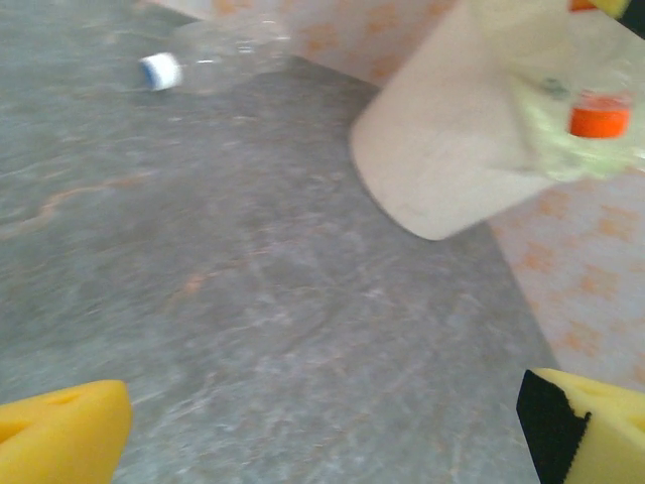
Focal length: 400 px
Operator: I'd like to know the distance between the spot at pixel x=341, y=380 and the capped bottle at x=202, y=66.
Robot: 32.6cm.
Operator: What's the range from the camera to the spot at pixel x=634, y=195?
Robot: 57.7cm.
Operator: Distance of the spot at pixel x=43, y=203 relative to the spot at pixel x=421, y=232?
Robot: 42.0cm.
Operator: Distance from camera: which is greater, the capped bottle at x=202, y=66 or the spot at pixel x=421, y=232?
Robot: The spot at pixel x=421, y=232.
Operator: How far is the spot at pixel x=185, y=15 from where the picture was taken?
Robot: 46.7cm.
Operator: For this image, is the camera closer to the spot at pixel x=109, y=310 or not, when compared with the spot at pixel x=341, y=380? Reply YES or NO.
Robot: YES.
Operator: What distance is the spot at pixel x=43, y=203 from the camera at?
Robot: 27.4cm.
